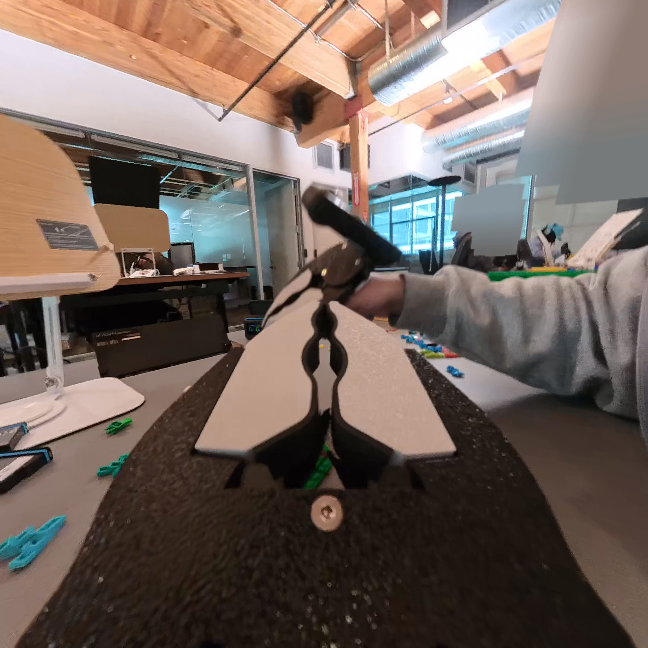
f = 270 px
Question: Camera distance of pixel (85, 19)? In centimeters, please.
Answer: 270 centimeters

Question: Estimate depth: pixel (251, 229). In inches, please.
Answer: 171 inches

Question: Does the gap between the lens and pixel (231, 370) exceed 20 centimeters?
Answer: no

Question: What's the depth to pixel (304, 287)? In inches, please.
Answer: 13 inches

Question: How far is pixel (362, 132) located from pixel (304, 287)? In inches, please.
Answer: 173 inches

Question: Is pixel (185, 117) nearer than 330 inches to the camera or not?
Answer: yes

